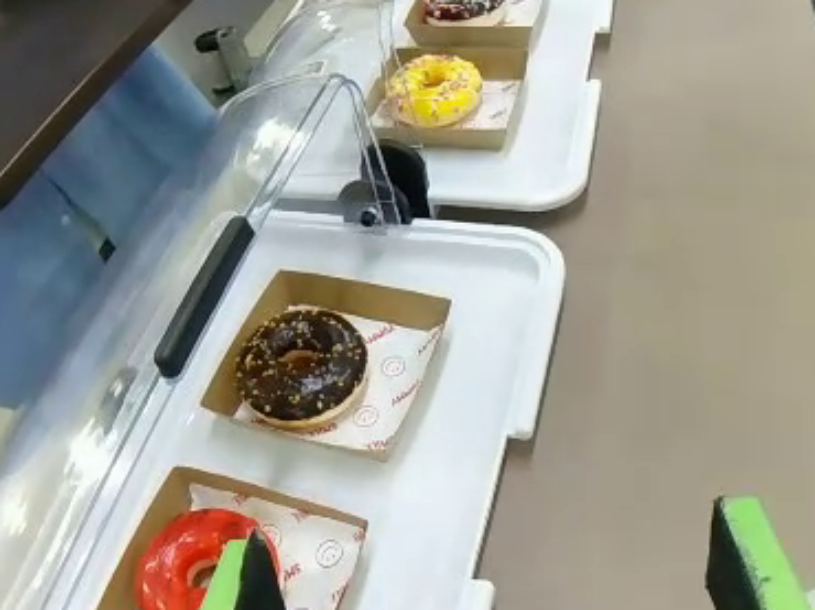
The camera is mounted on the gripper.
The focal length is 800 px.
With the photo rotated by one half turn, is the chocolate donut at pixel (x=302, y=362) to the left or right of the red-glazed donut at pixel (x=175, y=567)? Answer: left
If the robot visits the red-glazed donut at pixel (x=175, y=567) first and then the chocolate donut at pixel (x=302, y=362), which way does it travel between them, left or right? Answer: right
